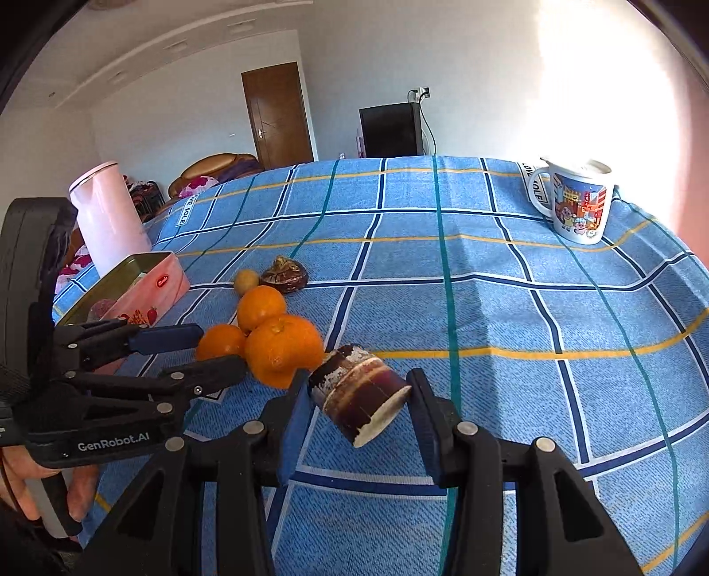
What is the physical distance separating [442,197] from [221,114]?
4.308 metres

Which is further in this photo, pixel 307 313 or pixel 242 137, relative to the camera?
pixel 242 137

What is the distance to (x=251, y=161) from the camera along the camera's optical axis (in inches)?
121.22

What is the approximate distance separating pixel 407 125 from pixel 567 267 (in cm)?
151.0

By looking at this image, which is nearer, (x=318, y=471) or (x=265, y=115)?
(x=318, y=471)

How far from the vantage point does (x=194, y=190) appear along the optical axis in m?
2.772

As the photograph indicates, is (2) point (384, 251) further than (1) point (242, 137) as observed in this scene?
No

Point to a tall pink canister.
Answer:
(111, 212)

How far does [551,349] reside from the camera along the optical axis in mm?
145

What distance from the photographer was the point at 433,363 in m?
0.152

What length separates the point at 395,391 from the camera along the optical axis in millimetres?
95

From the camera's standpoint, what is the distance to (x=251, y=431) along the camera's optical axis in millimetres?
70

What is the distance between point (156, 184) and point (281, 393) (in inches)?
179.69

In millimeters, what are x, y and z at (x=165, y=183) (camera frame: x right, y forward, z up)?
(-2936, 3088, 1865)

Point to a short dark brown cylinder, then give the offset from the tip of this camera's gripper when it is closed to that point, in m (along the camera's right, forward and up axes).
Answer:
(359, 398), offset (0.000, -0.036, 0.003)

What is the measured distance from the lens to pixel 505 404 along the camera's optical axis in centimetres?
12.0

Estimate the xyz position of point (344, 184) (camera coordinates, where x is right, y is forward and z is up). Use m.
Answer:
(-0.019, 0.379, 0.179)

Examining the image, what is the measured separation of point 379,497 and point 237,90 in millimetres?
4646

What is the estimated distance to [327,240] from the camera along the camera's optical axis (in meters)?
0.299
